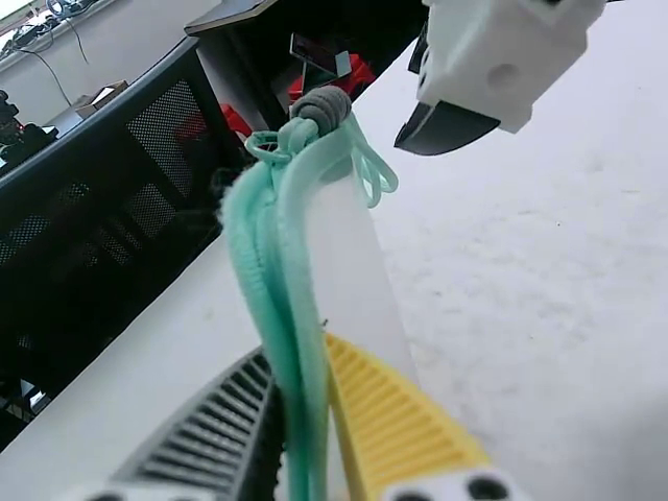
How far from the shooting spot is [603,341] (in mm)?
284

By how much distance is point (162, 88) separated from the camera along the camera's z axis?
588 mm

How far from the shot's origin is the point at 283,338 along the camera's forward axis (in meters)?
0.120

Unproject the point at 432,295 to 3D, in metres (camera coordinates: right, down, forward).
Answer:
(0.077, 0.035, 0.369)

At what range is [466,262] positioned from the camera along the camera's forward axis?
0.377 m

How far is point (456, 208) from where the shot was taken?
0.428 m

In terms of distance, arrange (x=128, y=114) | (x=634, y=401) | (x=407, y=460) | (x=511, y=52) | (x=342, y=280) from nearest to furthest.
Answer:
(x=407, y=460) → (x=511, y=52) → (x=634, y=401) → (x=342, y=280) → (x=128, y=114)

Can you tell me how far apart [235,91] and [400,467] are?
2213 millimetres

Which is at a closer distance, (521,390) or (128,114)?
(521,390)

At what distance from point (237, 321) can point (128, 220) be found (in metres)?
0.293

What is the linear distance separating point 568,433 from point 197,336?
341 mm

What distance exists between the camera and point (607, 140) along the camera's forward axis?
0.402 metres

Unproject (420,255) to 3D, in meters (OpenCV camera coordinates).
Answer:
(0.074, 0.003, 0.407)

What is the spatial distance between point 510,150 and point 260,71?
5.754 feet

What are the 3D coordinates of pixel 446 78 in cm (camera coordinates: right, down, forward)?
(3.4, -5.3, 14.5)

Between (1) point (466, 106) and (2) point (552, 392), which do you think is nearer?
(1) point (466, 106)

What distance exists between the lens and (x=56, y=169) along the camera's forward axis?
0.529 meters

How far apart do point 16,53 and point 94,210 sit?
149.1 cm

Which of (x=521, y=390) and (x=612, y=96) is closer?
(x=521, y=390)

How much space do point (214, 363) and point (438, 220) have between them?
9.57 inches

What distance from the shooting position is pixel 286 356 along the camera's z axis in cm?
11.9

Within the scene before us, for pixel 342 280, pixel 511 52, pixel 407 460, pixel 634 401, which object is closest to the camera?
pixel 407 460

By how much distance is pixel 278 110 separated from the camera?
2122 mm
